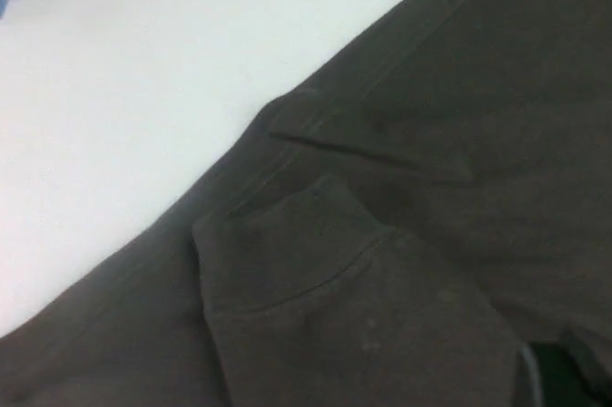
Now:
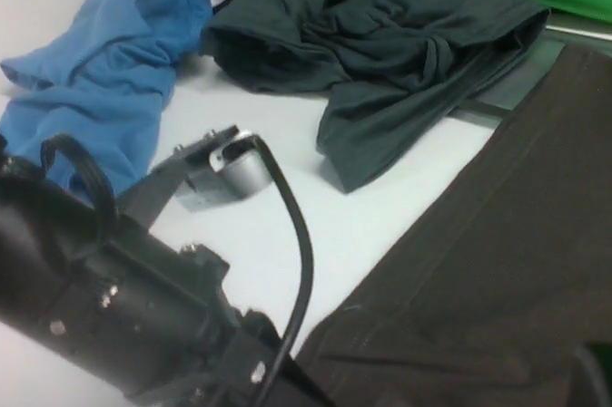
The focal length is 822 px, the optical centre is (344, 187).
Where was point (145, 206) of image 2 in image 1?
moved
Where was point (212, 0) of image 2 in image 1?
out of view
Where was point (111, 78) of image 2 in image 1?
out of view
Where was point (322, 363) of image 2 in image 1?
[272, 140]
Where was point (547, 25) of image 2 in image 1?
out of view
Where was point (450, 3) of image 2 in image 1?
out of view
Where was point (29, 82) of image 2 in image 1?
out of view
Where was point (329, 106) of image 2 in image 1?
out of view
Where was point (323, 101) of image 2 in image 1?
out of view
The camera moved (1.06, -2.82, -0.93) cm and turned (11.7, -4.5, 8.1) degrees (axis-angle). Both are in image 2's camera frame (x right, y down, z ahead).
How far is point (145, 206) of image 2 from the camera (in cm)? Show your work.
In image 1: it moved, so can't triangulate
Depth ≈ 37.7 cm
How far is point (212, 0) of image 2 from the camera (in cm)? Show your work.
In image 1: out of view, so can't triangulate
Depth ≈ 69.8 cm
